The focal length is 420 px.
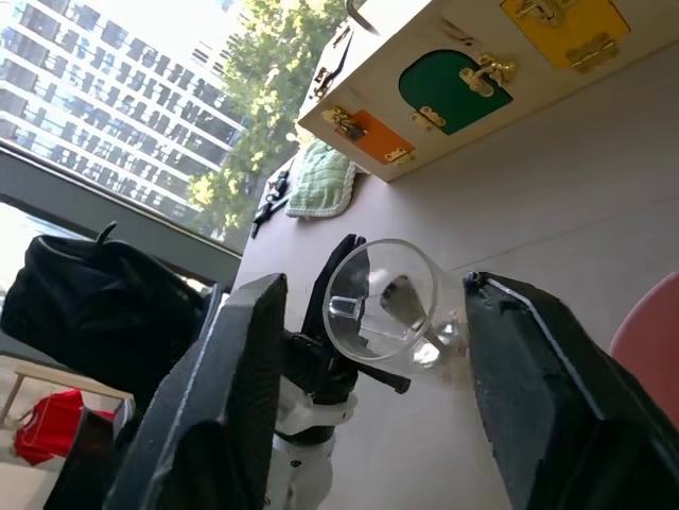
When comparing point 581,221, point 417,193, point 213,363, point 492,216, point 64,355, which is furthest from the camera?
point 64,355

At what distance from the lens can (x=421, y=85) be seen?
33.5 centimetres

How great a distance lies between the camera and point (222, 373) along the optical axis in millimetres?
61

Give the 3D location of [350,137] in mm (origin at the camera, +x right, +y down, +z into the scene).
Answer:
(15, -119, 416)

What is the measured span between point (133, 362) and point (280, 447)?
2.179 feet

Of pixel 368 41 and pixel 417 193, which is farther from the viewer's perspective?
pixel 417 193

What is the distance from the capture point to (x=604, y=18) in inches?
10.03

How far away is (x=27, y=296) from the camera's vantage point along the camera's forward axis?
76.7 centimetres

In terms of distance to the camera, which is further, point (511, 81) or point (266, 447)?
point (511, 81)

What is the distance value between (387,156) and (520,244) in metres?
0.177

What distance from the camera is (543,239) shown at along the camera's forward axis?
0.290m

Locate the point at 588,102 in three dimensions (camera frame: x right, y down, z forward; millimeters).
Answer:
(183, -112, 301)

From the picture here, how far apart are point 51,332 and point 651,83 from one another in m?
0.923

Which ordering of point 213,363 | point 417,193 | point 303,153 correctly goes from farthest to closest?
point 303,153, point 417,193, point 213,363

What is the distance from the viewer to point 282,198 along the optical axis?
739 millimetres

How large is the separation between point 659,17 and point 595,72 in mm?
45

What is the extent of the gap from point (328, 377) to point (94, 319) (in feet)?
2.261

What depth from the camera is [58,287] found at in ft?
2.506

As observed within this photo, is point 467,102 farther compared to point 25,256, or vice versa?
point 25,256

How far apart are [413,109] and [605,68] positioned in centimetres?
14.1

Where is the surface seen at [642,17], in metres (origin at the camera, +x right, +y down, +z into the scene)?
(0.184, -0.144, 0.249)

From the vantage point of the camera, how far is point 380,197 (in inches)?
19.05

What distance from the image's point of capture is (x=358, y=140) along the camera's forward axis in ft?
1.371
